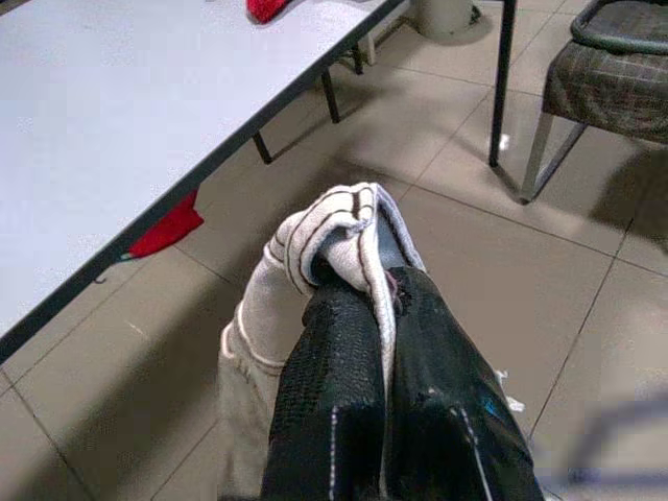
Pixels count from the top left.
What's the z-distance of the chair at (615, 84) from the camera? (Unit: mm) Tell me briefly.
Around 774 millimetres.
What's the z-distance of pixel (645, 239) from the camera? (Unit: mm) Tell me briefly.
Around 979 millimetres.
What's the z-distance of pixel (287, 89) from the camera? (Unit: mm) Tell me briefly.
Around 369 millimetres.
What's the z-distance of pixel (380, 453) from the camera? (Unit: mm) Tell me briefly.
Around 61 millimetres.
What's the z-distance of pixel (291, 270) from the camera? (Unit: mm) Tell me briefly.
Around 91 millimetres.
What's the z-distance of pixel (606, 17) from the camera? (Unit: mm) Tell me briefly.
Around 851 millimetres.
